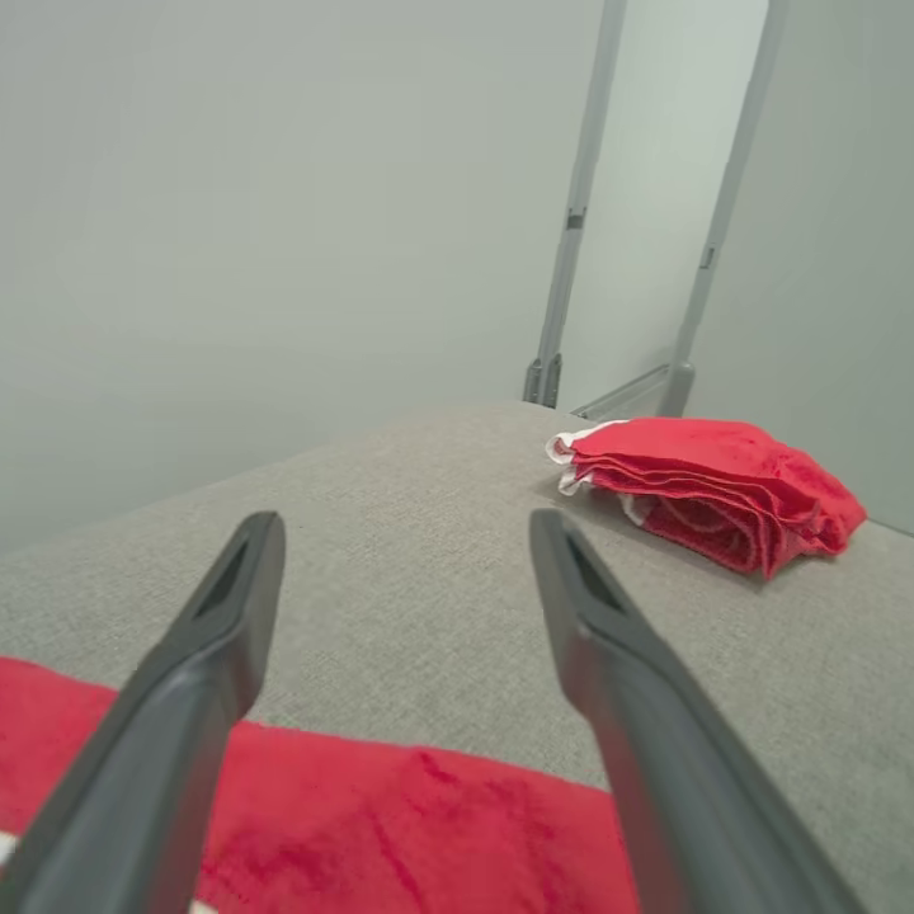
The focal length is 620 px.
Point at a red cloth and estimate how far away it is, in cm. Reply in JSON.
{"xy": [734, 493], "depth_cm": 33.7}
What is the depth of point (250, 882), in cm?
14.1
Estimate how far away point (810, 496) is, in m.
0.327
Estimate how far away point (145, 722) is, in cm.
6.6
